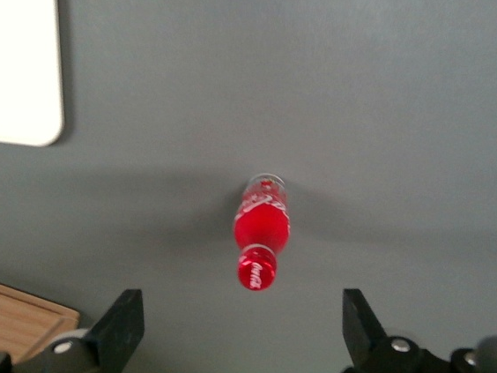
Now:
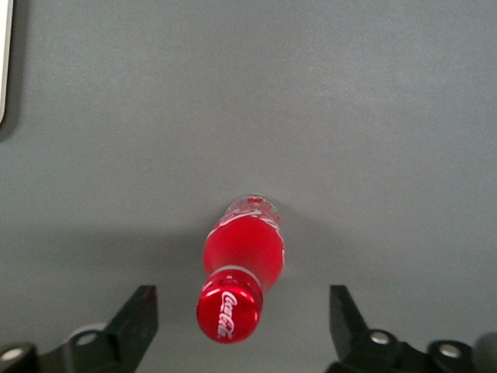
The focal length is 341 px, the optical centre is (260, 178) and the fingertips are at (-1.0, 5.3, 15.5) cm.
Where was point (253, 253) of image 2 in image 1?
[268, 233]
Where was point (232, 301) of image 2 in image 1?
[259, 268]
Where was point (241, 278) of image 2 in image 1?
[262, 253]
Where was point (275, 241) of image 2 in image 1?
[283, 220]
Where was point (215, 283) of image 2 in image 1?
[247, 257]
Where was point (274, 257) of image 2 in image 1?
[282, 232]
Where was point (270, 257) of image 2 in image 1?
[280, 232]
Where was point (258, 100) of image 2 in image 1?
[263, 97]
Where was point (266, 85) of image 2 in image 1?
[269, 85]
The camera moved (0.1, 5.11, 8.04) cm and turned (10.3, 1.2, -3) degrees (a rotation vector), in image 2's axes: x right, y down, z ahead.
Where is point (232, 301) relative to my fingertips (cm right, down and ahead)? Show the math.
Match in image 1: (259, 268)
Lens distortion: small
Corrected for the turn = (259, 268) rotated by (-10.3, -1.2, 3) degrees = (245, 337)
Disparity in y = 337 - 301 = 36 px
Pixels from centre = 337 - 178 = 159 px
Depth = (focal length * move down - pixels from centre * move ahead) / disparity = (341 * 5.11 - 159 * 8.04) / 36 = (1742.51 - 1278.36) / 36 = 464.15 / 36 = 12.9 cm
Right of the camera = (x - centre x) * depth / focal length = (232 - 260) * 12.9 / 341 = -1.1 cm
Down from the camera = (y - centre y) * depth / focal length = (301 - 178) * 12.9 / 341 = 4.7 cm
From the fingertips = (right, down, depth) - fingertips = (-1.1, 4.7, 12.9) - (-1.0, 5.3, 15.5) = (-0.1, -0.6, -2.6) cm
Between the fingers? maybe
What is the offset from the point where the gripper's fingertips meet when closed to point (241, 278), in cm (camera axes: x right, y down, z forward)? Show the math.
Match in image 1: (262, 253)
Lens distortion: small
Corrected for the turn = (262, 253) rotated by (-10.3, -1.2, 3) degrees = (249, 320)
Disparity in y = 320 - 278 = 42 px
Pixels from centre = 320 - 178 = 142 px
Depth = (focal length * move down - pixels from centre * move ahead) / disparity = (341 * 5.11 - 142 * 8.04) / 42 = (1742.51 - 1141.68) / 42 = 600.83 / 42 = 14.3 cm
Right of the camera = (x - centre x) * depth / focal length = (241 - 260) * 14.3 / 341 = -0.8 cm
Down from the camera = (y - centre y) * depth / focal length = (278 - 178) * 14.3 / 341 = 4.2 cm
From the fingertips = (right, down, depth) - fingertips = (-0.8, 4.2, 14.3) - (-1.0, 5.3, 15.5) = (0.2, -1.1, -1.2) cm
Between the fingers? maybe
